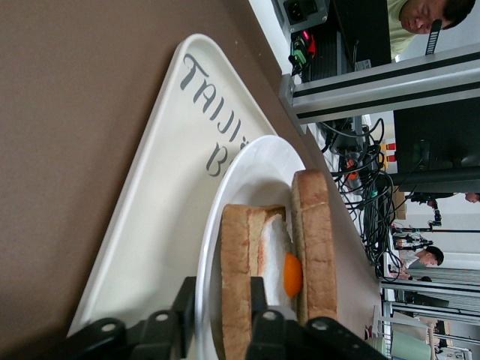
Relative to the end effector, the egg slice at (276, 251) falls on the right.
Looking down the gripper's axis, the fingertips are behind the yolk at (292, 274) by 1.8 inches.
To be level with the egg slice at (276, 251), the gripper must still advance 1.7 inches.
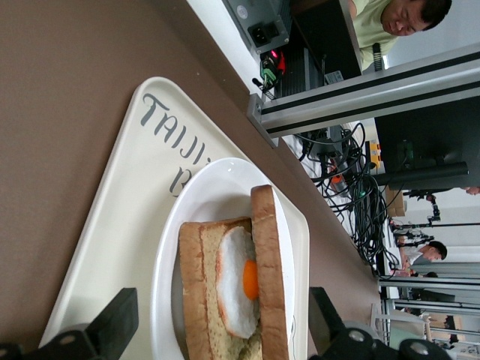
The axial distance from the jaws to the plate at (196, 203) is 2.9 inches.
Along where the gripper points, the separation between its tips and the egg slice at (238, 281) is 2.7 inches.
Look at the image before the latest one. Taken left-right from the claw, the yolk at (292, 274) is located 1.8 inches right.
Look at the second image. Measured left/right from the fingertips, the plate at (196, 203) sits 1.1 inches left.
